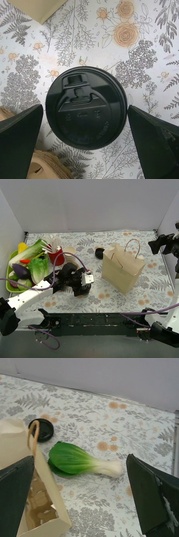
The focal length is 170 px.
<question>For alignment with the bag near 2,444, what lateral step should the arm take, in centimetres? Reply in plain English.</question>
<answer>About 18.0 cm to the left.</answer>
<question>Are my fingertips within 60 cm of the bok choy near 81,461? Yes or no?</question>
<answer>Yes</answer>
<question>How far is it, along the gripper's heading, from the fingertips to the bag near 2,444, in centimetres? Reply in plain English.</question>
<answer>Still 14.6 cm.</answer>
